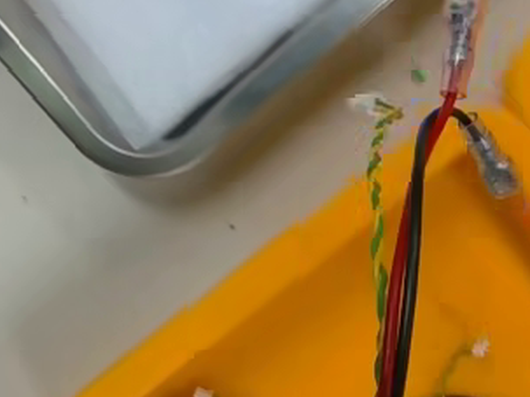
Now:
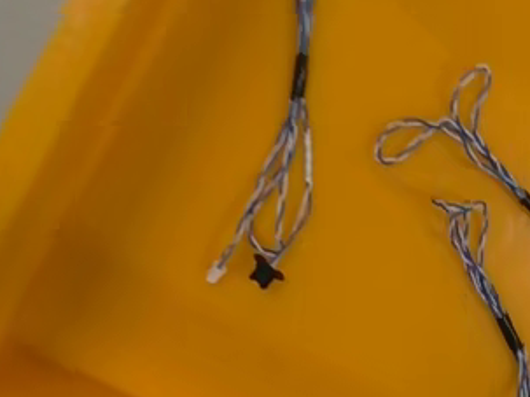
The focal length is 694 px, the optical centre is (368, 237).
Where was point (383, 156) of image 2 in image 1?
out of view
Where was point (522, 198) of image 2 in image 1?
out of view
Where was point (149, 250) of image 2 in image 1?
out of view
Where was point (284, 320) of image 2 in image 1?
out of view
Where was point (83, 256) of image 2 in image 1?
out of view
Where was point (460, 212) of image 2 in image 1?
out of view
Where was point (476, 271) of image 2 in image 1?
out of view
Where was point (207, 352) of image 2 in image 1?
out of view
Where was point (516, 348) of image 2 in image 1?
out of view
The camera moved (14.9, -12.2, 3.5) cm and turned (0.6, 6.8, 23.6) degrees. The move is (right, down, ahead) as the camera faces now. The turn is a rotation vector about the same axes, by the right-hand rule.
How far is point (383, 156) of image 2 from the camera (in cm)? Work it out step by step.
In image 1: out of view, so can't triangulate
Depth by eye ~ 29.0 cm
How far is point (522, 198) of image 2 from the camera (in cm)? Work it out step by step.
In image 1: out of view, so can't triangulate
Depth by eye ~ 30.0 cm
